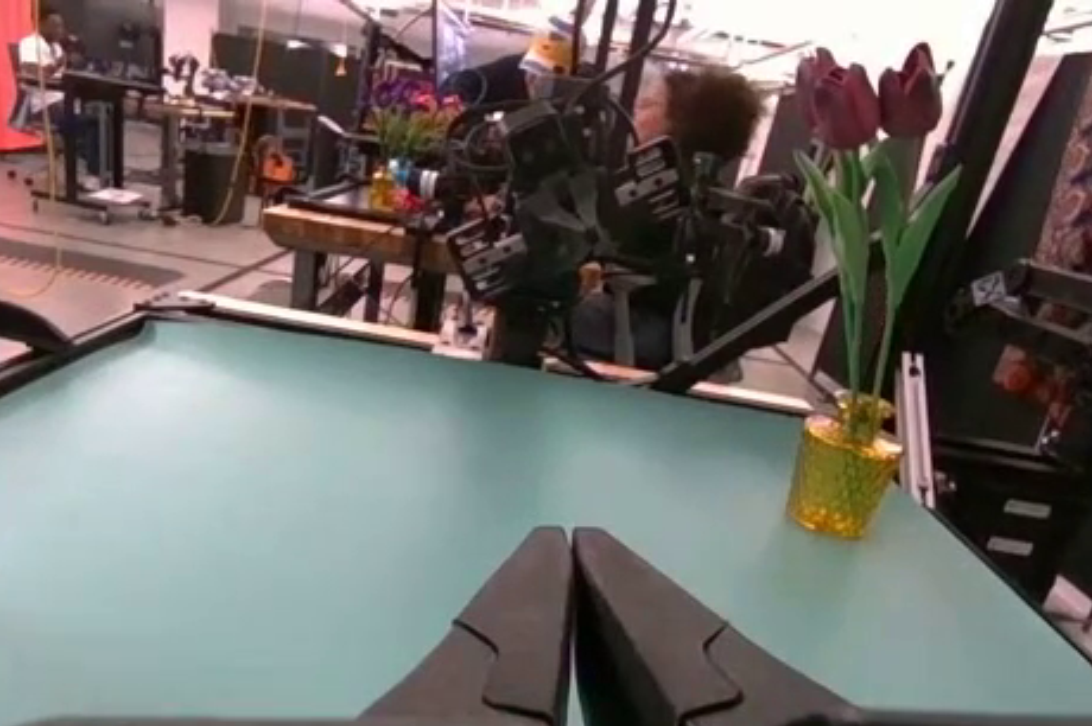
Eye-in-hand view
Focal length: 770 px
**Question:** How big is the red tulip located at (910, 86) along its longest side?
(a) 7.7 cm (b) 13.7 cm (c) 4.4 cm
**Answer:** c

